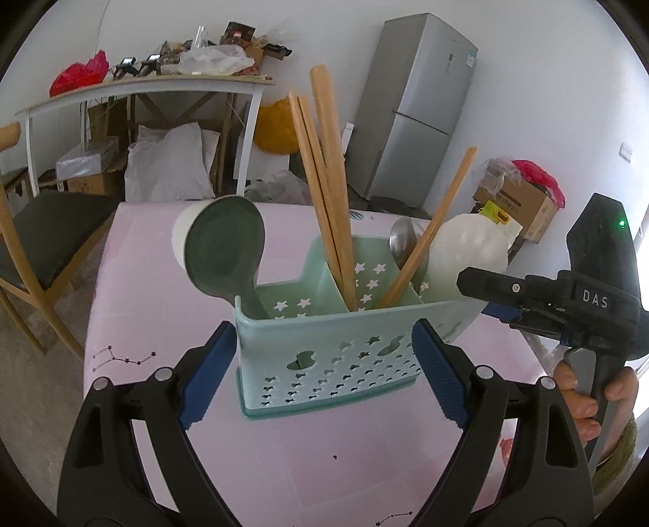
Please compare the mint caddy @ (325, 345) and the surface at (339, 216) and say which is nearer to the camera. The mint caddy @ (325, 345)
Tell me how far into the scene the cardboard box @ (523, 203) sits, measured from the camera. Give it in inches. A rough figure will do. 40 inches
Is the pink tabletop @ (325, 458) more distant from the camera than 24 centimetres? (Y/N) N
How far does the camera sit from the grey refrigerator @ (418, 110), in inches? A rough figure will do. 59 inches
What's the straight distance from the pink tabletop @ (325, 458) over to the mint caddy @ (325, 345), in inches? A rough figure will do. 5 inches
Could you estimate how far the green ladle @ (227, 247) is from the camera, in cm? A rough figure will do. 11 centimetres
